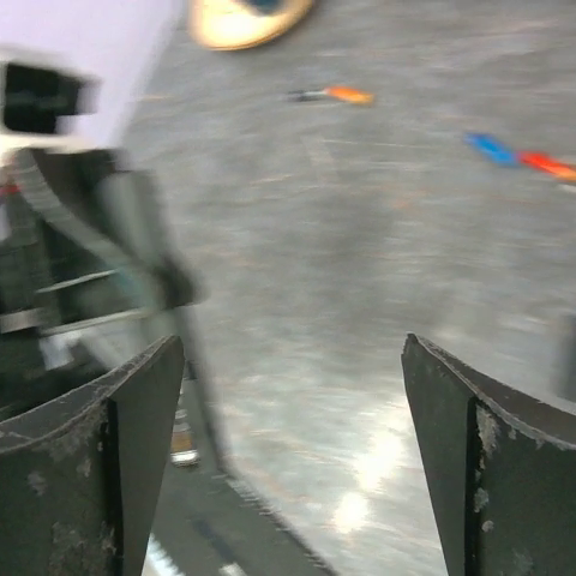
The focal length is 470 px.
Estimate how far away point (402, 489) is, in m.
0.361
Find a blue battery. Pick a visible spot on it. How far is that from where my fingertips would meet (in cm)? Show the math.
Where the fingertips would meet: at (290, 346), depth: about 14.9 cm
Blue battery: at (487, 144), depth: about 38.1 cm
Ahead = object depth - fingertip depth = 38.1 - 14.9 = 23.2 cm
Right of the fingertips: about 15.7 cm
Down from the fingertips: about -13.6 cm
Straight-line distance = sqrt(ahead^2 + right^2 + down^2) = sqrt(23.2^2 + 15.7^2 + (-13.6)^2) = 31.1 cm
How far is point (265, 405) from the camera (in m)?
0.448
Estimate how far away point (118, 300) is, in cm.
22.9
